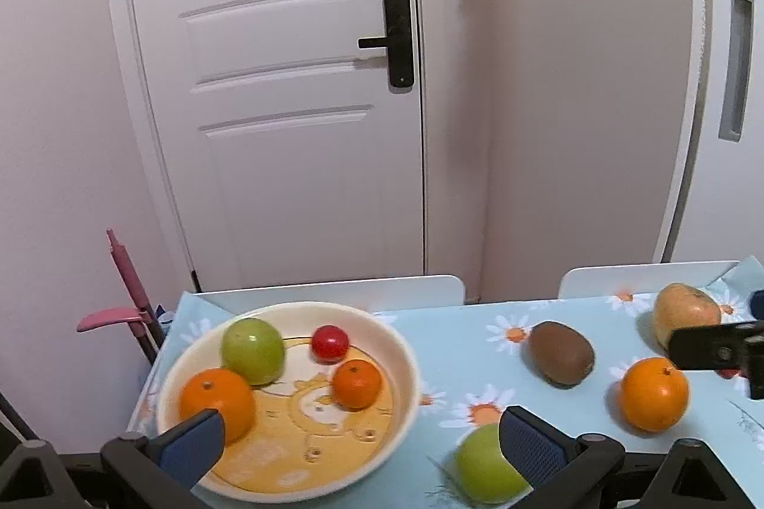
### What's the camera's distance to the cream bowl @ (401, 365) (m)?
Somewhere near 0.339 meters.

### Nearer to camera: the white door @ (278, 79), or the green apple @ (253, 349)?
That would be the green apple.

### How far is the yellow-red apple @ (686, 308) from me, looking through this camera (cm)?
About 32.1 centimeters.

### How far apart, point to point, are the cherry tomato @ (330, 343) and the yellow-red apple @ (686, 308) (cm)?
Around 32.0 centimeters, point to point.

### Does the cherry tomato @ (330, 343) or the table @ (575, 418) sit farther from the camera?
I think the cherry tomato.

